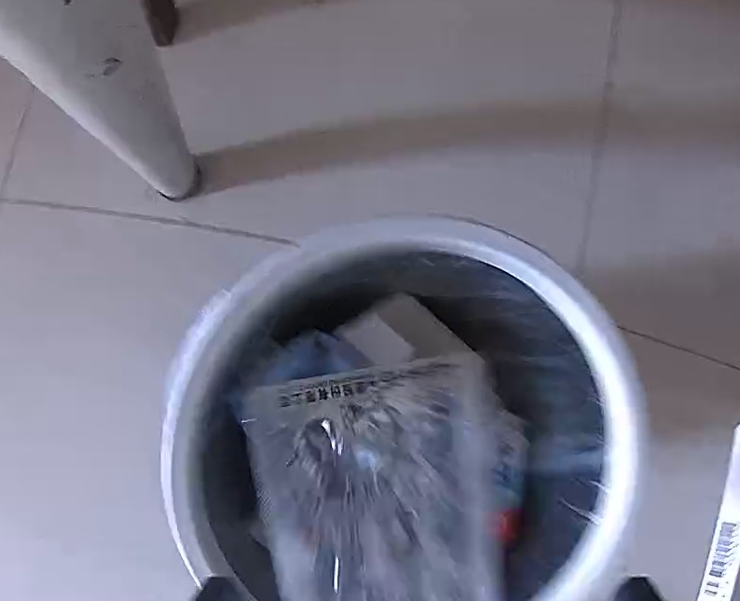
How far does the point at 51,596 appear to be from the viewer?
0.463 meters

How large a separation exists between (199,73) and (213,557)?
457mm

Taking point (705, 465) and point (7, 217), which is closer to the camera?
point (7, 217)

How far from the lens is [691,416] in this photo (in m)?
0.584

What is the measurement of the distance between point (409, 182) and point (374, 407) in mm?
297

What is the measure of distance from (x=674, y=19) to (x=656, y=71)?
0.105 m

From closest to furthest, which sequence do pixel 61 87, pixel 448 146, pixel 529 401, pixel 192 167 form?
1. pixel 61 87
2. pixel 529 401
3. pixel 192 167
4. pixel 448 146

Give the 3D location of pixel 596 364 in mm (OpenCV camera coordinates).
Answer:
(120, 31, 287)

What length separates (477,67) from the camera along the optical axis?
1.856 ft

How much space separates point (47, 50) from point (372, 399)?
0.239m

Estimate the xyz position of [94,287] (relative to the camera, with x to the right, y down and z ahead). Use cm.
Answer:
(-25.8, -2.3, 49.5)

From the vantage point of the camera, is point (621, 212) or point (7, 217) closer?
point (7, 217)

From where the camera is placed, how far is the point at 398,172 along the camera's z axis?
54.6 centimetres

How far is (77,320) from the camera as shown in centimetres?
49.0

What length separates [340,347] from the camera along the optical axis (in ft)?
1.037

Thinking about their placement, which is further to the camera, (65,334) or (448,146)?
(448,146)

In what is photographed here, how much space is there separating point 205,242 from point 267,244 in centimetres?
5.8

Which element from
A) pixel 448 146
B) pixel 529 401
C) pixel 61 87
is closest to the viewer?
pixel 61 87

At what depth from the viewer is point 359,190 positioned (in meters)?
0.539

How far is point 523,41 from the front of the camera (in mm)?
575

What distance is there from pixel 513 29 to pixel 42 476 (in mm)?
669

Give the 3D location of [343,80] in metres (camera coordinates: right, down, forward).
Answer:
(-0.030, -0.222, 0.543)

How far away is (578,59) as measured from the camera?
23.04 inches
